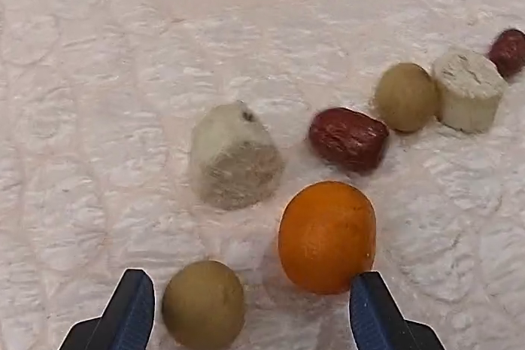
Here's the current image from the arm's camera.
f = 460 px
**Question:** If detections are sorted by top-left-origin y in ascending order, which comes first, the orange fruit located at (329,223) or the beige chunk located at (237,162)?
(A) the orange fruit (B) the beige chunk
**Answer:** (B)

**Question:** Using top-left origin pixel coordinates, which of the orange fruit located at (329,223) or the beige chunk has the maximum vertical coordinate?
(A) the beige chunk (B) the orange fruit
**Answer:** (B)

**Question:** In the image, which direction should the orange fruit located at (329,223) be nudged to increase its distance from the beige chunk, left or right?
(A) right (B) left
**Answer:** (A)

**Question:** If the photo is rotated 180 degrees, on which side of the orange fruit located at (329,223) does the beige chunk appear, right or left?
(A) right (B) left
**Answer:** (A)

